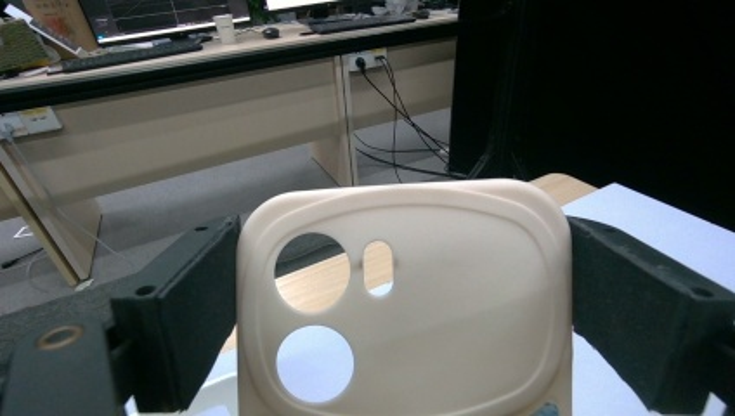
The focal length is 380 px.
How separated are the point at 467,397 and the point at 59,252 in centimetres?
179.7

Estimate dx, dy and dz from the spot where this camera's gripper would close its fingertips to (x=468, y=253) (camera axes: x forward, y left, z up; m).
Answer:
(-0.025, -0.014, -0.003)

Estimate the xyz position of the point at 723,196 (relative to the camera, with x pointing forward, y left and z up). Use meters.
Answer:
(0.885, -0.846, 0.028)

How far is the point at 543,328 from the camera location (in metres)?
0.088

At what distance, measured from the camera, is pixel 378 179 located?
1.922 metres

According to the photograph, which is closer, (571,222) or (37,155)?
(571,222)

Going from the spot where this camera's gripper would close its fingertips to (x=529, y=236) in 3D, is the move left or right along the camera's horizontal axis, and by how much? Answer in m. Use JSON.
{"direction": "right", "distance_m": 0.028}

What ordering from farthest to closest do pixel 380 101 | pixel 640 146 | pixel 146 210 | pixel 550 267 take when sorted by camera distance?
pixel 146 210, pixel 380 101, pixel 640 146, pixel 550 267

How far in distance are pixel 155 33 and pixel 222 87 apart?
1.532 feet

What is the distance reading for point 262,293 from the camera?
0.088 metres

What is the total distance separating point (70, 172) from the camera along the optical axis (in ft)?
4.345

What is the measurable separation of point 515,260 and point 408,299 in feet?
0.088

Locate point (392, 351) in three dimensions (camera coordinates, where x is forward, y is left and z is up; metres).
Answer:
(0.090, -0.006, -0.034)

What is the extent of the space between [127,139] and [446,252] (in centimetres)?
155.7

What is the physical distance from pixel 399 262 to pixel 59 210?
1.815 meters

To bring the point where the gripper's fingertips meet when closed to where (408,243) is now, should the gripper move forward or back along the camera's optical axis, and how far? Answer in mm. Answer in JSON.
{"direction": "back", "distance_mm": 25}

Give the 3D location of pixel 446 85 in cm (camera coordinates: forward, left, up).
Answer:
(177.6, -37.6, 58.1)

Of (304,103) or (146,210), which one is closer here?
(304,103)

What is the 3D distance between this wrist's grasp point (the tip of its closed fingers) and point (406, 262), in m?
0.025

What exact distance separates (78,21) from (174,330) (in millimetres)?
1850

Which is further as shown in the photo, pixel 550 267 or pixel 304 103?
pixel 304 103

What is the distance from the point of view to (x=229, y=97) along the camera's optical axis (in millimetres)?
1423

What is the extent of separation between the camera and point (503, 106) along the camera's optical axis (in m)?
1.345

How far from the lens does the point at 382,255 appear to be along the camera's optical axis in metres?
0.502

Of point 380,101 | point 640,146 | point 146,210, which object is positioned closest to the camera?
point 640,146

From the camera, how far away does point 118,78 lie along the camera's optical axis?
856mm

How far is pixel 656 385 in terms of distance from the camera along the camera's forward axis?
66mm
